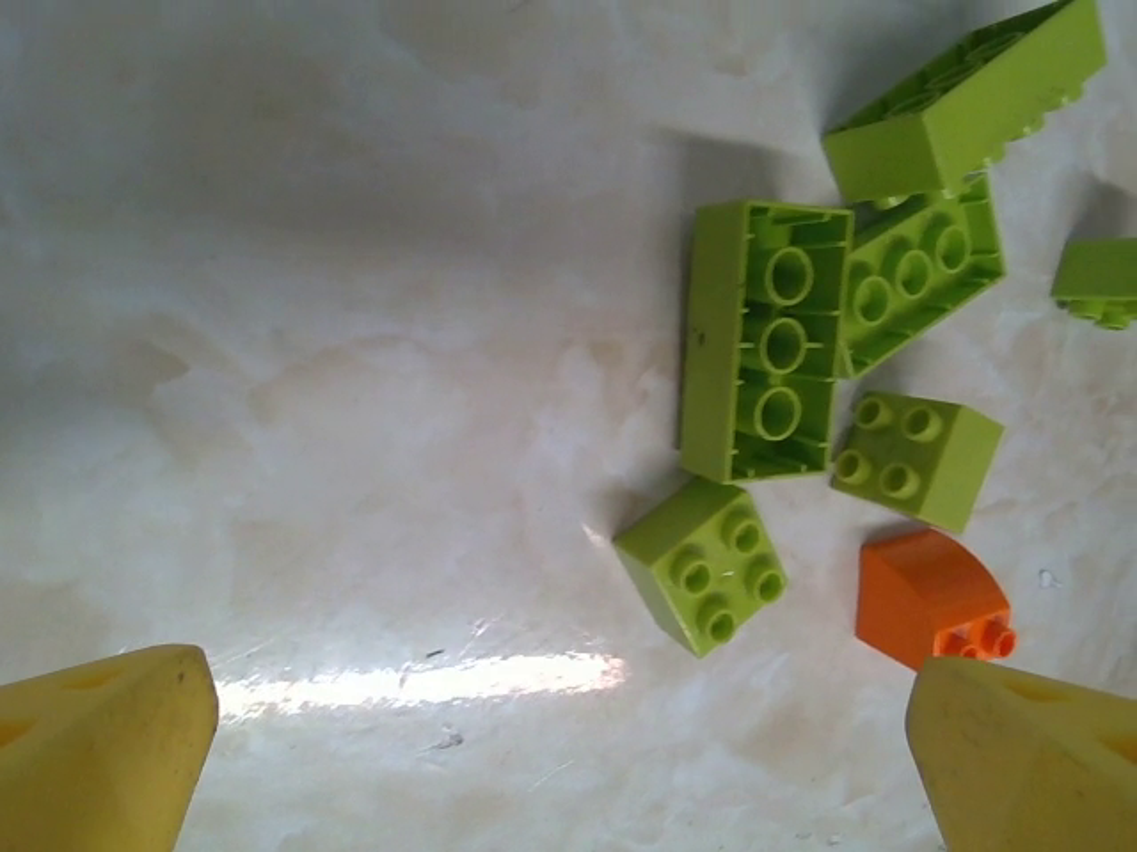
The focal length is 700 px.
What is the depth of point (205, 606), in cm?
14.2
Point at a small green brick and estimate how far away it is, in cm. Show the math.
Position in the image: (700, 560)
Opposite edges: (662, 504), (747, 618)
Apparent span = √((747 - 662)² + (618 - 504)²) = 142 px
Physical span ≈ 3.6 cm
Distance from the camera = focal length · physical span / apparent span = 700 · 3.6 / 142 = 17.7 cm
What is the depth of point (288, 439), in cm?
14.3
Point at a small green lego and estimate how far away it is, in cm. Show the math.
Position in the image: (1095, 284)
Opposite edges: (1094, 240), (1094, 322)
Apparent span = 322 - 240 = 82 px
Physical span ≈ 2.6 cm
Distance from the camera = focal length · physical span / apparent span = 700 · 2.6 / 82 = 22.2 cm
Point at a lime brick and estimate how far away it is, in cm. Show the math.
Position in the image: (768, 261)
Opposite edges: (686, 336), (838, 351)
Apparent span = √((838 - 686)² + (351 - 336)²) = 153 px
Physical span ≈ 3.7 cm
Distance from the camera = focal length · physical span / apparent span = 700 · 3.7 / 153 = 16.9 cm
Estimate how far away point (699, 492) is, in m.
0.18
